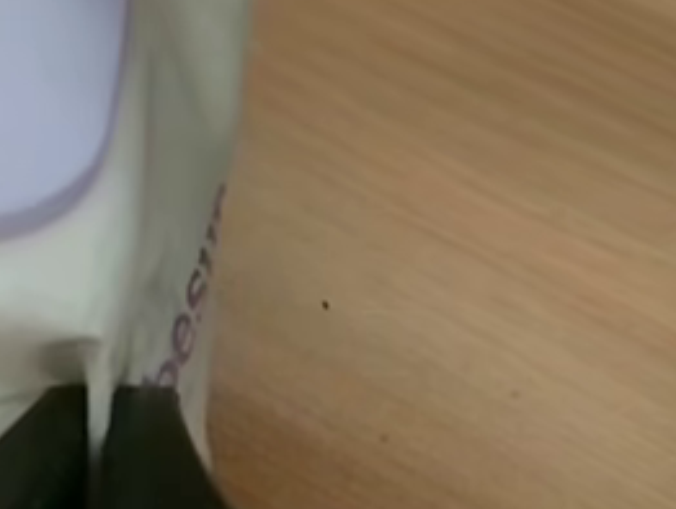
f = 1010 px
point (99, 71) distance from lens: 11.9 cm.
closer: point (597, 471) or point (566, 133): Point (597, 471).
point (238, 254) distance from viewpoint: 21.9 cm.
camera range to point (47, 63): 11.7 cm.
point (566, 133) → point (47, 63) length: 17.6 cm.
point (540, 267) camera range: 24.2 cm.
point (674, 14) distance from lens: 30.2 cm.
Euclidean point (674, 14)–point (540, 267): 10.8 cm.
